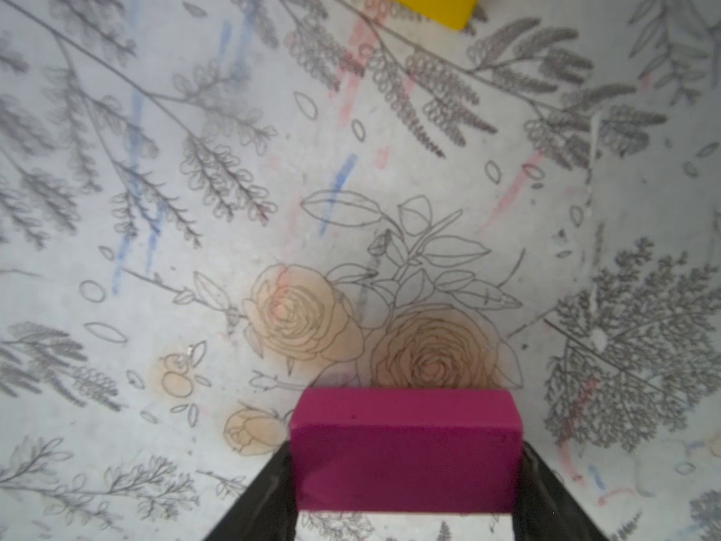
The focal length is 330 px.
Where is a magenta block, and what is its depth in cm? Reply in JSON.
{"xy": [388, 449], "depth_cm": 8.4}
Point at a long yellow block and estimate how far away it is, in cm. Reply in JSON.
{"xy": [444, 0], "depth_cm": 6.4}
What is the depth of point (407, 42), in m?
0.07
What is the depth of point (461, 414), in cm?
8.6
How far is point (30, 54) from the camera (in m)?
0.07
